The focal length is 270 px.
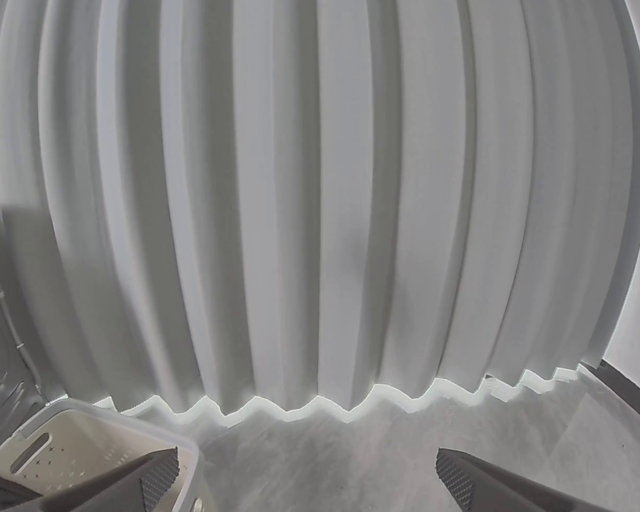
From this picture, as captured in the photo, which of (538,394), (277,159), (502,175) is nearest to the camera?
(277,159)

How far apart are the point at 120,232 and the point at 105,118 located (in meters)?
0.310

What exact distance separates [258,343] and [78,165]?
735mm

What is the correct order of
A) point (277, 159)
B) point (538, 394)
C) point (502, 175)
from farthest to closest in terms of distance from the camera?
point (538, 394), point (502, 175), point (277, 159)

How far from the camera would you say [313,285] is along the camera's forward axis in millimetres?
753

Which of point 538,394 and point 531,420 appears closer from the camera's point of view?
point 531,420

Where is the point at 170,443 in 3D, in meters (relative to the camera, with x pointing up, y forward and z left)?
(-0.280, 0.320, 0.232)

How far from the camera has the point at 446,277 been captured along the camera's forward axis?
28.86 inches

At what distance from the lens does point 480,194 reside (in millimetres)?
745

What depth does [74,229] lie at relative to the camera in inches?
23.69

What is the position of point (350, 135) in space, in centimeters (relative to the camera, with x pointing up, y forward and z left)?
(28.8, 64.7, -7.2)

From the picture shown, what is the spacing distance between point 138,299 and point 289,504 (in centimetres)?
68.6

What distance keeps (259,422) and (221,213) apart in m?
0.652

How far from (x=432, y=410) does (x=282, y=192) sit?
0.839 metres

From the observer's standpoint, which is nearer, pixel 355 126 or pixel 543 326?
pixel 355 126

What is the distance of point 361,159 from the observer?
2.121ft

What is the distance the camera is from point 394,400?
0.866 m

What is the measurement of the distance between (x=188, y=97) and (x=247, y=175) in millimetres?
233

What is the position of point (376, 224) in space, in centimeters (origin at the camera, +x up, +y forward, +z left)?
(8.1, 68.5, -13.9)

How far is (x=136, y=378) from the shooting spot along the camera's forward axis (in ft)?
2.482

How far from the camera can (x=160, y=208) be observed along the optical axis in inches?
26.04

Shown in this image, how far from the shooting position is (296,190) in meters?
0.670

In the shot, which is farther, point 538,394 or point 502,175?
point 538,394
